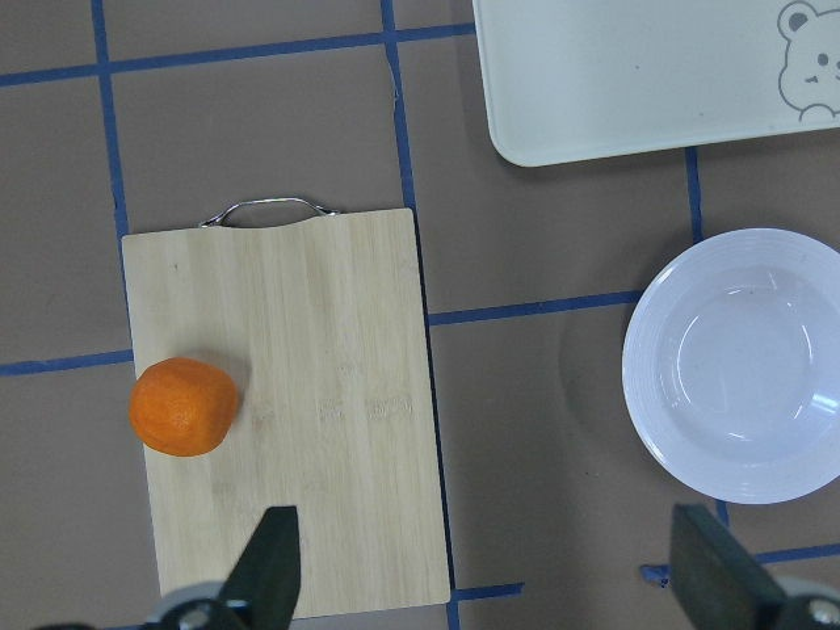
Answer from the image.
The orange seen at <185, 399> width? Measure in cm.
7.5
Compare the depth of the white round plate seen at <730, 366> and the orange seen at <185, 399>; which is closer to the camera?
orange
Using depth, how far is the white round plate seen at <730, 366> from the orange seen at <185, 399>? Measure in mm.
436
